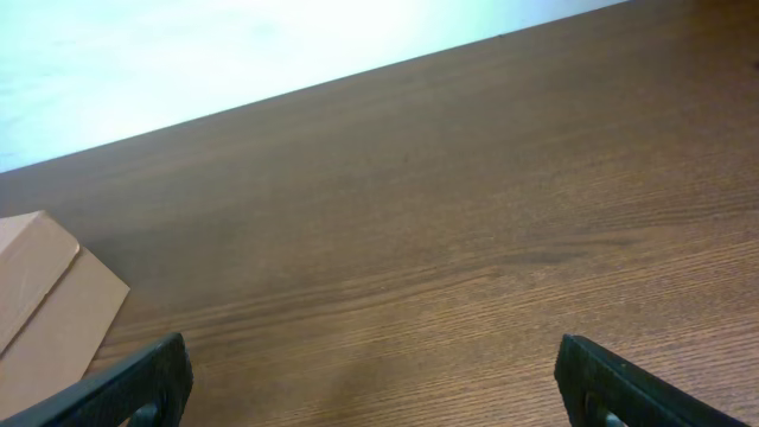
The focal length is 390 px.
The z-distance from the camera to the box @ column 62, row 291 is 0.278 m.
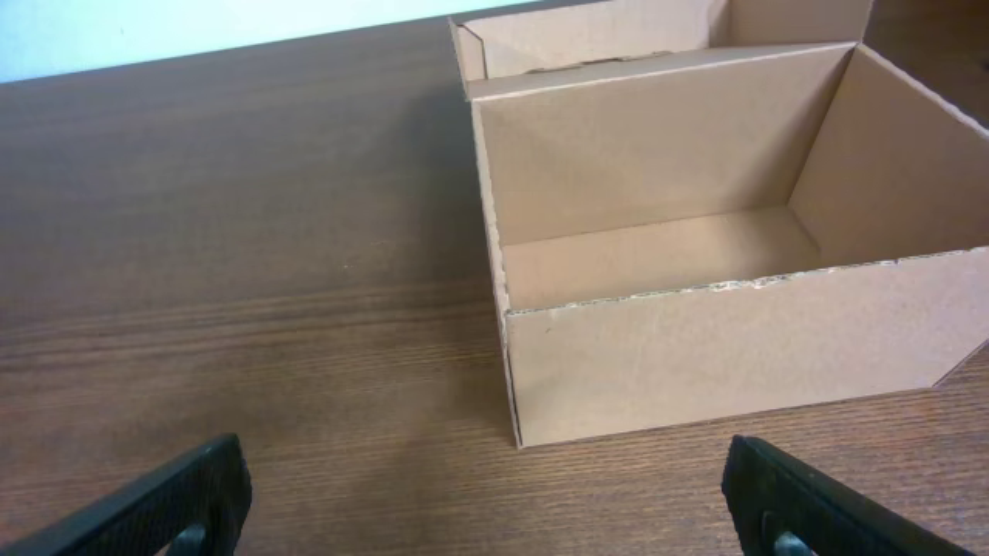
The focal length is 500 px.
The z-distance from the camera to the box @ column 736, row 178 is 0.293 m.
